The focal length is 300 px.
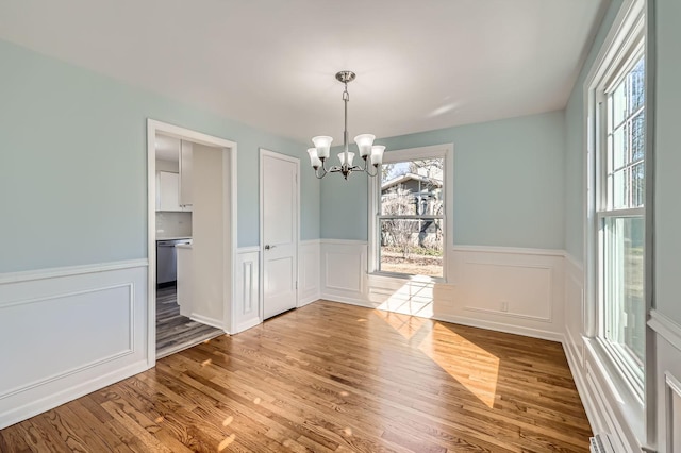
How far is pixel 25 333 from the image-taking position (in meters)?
2.05

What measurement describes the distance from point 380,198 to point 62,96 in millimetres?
3508

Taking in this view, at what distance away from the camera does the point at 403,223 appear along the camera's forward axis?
428 cm

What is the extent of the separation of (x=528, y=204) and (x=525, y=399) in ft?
6.85

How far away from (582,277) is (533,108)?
191 centimetres

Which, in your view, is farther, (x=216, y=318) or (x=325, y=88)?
(x=216, y=318)

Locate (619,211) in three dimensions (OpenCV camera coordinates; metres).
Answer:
(1.55, -0.09, 1.66)

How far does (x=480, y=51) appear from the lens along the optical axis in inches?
82.9

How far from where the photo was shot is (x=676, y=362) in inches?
38.5

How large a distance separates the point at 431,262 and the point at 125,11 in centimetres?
382

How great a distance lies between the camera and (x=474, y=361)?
2.79 meters

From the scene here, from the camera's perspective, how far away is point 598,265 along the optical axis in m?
2.00

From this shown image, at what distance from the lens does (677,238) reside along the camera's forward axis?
0.99m

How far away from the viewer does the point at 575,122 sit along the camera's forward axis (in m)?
2.60

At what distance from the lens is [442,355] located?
2902 mm

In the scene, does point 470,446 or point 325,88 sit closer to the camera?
point 470,446

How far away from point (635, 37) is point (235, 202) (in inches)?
135

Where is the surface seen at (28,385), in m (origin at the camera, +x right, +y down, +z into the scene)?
(-2.14, 1.09, 2.05)

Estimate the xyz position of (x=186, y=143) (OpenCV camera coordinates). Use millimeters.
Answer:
(-2465, -1339, 4797)

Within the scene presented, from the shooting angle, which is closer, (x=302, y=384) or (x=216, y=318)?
(x=302, y=384)

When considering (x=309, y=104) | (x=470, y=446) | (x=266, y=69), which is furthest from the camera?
(x=309, y=104)

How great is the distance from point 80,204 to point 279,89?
1.84 metres

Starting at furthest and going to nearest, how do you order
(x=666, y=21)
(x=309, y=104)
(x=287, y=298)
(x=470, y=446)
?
1. (x=287, y=298)
2. (x=309, y=104)
3. (x=470, y=446)
4. (x=666, y=21)
